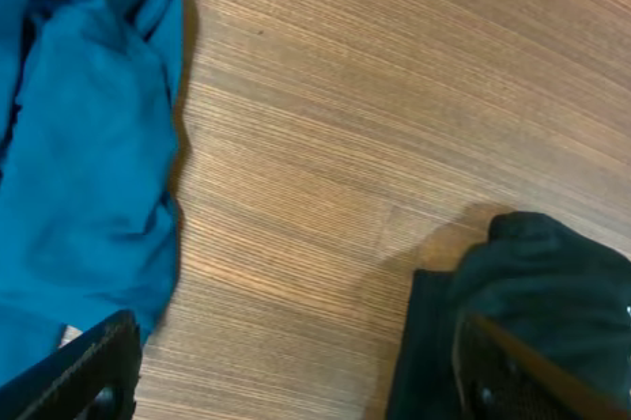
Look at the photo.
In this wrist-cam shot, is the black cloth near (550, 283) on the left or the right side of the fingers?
Looks like right.
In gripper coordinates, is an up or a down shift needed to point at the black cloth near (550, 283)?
In the gripper's own frame, pointing straight at the black cloth near (550, 283) requires the gripper to move down.
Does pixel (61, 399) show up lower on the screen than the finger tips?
Yes.
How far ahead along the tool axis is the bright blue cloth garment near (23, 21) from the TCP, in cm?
19.0 cm.
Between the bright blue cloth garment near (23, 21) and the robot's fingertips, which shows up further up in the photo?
The bright blue cloth garment near (23, 21) is further up in the photo.
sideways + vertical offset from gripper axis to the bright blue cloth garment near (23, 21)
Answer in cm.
It's 15.7 cm left and 4.2 cm up in the gripper's frame.
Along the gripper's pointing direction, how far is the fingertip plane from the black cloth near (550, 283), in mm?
About 187 mm, forward only.
